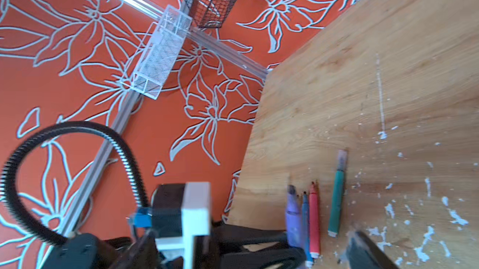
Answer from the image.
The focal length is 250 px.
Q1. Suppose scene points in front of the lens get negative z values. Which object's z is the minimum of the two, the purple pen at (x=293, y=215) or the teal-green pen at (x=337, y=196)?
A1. the teal-green pen

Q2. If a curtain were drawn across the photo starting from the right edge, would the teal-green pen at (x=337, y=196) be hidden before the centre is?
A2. yes

